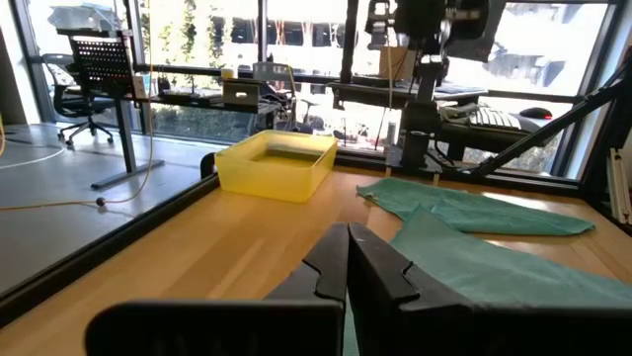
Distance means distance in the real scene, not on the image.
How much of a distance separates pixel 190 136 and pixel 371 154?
141.06 inches

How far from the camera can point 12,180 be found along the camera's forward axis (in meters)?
2.623

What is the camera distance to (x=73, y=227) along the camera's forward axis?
202.0 centimetres

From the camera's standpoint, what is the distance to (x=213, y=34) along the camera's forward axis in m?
2.730

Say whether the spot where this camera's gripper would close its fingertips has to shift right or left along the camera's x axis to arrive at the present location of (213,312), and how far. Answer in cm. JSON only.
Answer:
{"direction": "left", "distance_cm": 2.2}

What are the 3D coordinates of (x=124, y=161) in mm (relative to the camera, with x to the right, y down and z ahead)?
(-1910, -191, 3123)

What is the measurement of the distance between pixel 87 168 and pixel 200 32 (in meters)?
1.689

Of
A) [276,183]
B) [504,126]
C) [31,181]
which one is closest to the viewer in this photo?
[276,183]

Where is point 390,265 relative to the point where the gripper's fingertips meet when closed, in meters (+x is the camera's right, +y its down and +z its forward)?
(0.006, 0.000, -0.038)

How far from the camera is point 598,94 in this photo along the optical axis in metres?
0.618

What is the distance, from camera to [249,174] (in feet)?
1.883

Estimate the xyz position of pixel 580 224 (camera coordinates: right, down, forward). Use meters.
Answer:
(0.457, 0.077, 0.553)

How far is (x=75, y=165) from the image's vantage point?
10.004 feet

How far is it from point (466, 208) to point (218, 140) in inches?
143.28

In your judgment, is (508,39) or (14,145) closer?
(508,39)

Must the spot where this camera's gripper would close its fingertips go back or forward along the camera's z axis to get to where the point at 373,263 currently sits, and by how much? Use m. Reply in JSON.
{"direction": "back", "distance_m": 0.036}

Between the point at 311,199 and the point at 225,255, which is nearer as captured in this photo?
the point at 225,255

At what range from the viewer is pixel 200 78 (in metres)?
2.439

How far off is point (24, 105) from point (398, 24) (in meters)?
5.282

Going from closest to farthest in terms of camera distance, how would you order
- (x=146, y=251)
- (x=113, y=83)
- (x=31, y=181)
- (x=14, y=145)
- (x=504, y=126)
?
(x=146, y=251)
(x=504, y=126)
(x=113, y=83)
(x=31, y=181)
(x=14, y=145)

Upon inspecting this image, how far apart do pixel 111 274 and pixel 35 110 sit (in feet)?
17.266

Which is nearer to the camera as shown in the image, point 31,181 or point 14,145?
point 31,181

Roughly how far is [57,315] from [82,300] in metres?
0.023

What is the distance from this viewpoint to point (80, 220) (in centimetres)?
211.8

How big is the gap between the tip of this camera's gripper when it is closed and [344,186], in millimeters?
546

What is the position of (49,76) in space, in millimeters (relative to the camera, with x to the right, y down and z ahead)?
(-3513, -1363, 4127)

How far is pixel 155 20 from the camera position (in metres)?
2.779
